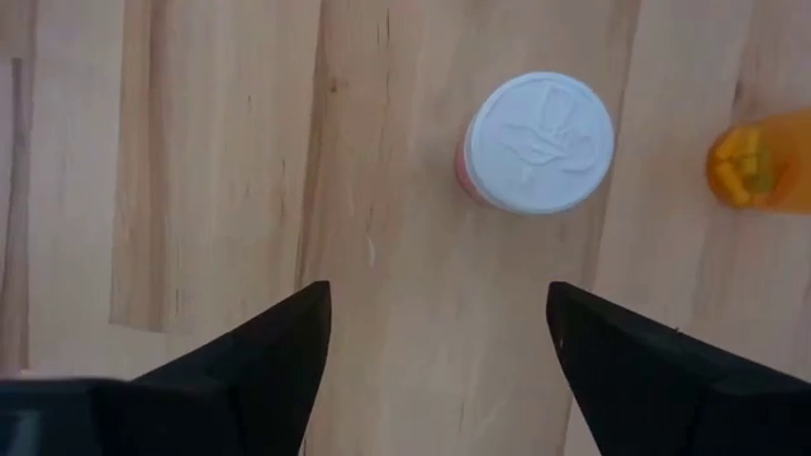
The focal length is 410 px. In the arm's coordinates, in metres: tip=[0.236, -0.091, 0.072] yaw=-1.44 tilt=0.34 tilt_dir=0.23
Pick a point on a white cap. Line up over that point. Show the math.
White cap: pixel (539, 145)
Where the gripper would land: (437, 270)
Error right in the picture ~ 0.027 m
Error up in the picture ~ 0.043 m
Picture right, in the arm's axes = (cos(yaw), sin(yaw)) = (cos(-1.44), sin(-1.44)) = (0.130, -0.991)
Picture up, in the arm's axes = (-sin(yaw), cos(yaw)) = (0.991, 0.130)
Move = error right * picture right + error up * picture up = 0.027 * (0.130, -0.991) + 0.043 * (0.991, 0.130) = (0.046, -0.021) m
New position = tip + move = (0.236, -0.091) + (0.046, -0.021) = (0.282, -0.112) m
Length of the move = sqrt(0.046**2 + (-0.021)**2) = 0.051 m
Lined up before moving (within 0.02 m)? 0.051 >= 0.02, so no
